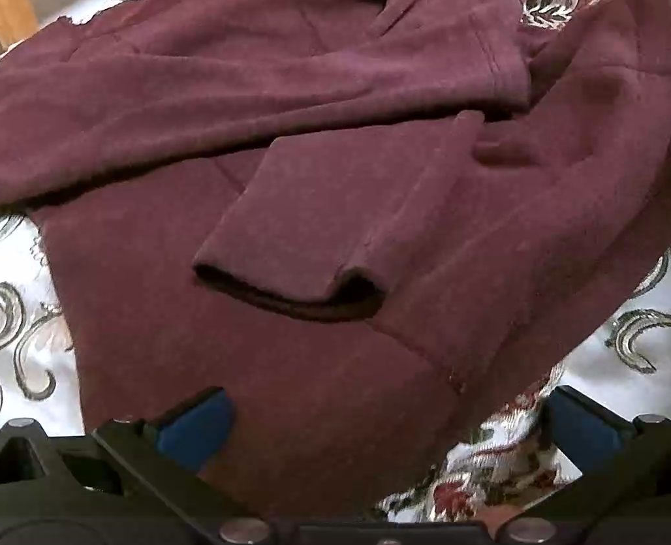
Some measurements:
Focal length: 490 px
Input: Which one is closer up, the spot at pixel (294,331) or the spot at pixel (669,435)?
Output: The spot at pixel (669,435) is nearer the lens.
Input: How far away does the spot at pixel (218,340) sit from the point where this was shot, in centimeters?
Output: About 17.7 cm from the camera.
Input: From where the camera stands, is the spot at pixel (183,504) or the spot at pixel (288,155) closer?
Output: The spot at pixel (183,504).
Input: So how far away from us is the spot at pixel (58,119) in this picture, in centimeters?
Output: 28.8 cm or so.
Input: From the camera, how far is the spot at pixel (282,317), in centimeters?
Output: Around 17.7 cm.
